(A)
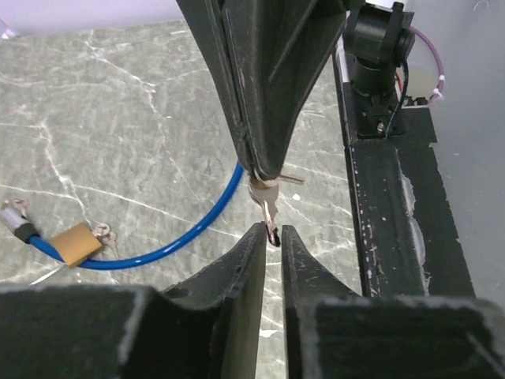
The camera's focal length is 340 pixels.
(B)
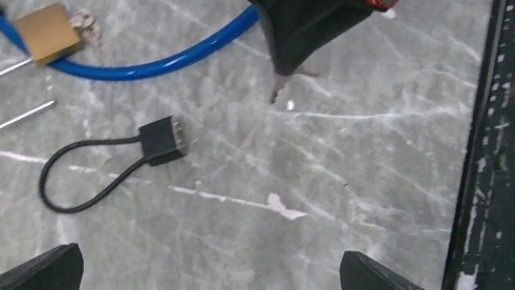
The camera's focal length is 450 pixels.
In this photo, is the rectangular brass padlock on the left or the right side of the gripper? left
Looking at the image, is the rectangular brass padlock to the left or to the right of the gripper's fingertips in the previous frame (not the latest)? left
